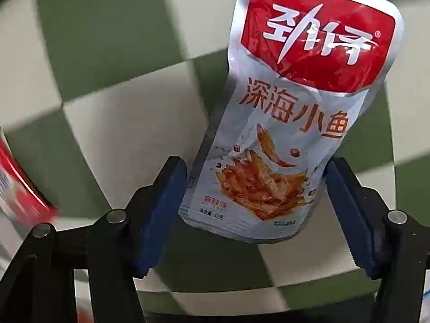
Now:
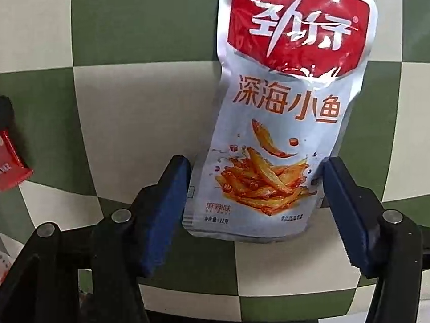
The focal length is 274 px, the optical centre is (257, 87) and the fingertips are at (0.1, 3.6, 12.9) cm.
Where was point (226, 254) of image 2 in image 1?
[246, 249]
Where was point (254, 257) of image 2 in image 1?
[275, 248]
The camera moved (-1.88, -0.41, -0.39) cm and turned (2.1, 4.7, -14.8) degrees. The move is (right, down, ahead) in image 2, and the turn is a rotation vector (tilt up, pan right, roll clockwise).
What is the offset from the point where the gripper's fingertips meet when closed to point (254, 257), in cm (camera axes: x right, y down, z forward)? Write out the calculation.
In image 1: (275, 248)
Lens distortion: significant, but it mostly cancels in the depth
Without the rotation = (275, 248) rotated by (-2.1, -4.7, 14.8) degrees = (209, 259)
Shift in x = 209 − 254 = -45 px
Pixels from centre = 209 − 257 = -48 px
Depth = (focal length × move right − pixels from centre × move ahead) ÷ shift = (274 × (-1.88) − (-48) × (-0.39)) ÷ (-45) = (-515.12 − 18.72) ÷ (-45) = -533.84 ÷ (-45) = 11.9 cm
Right of the camera ≈ -0.2 cm
Down from the camera ≈ 8.6 cm
From the fingertips = (right, down, depth) − fingertips = (-0.2, 8.6, 11.9) − (0.1, 3.6, 12.9) = (-0.3, 5.0, -1.0) cm
If I closed now, would that point be between the fingertips? no
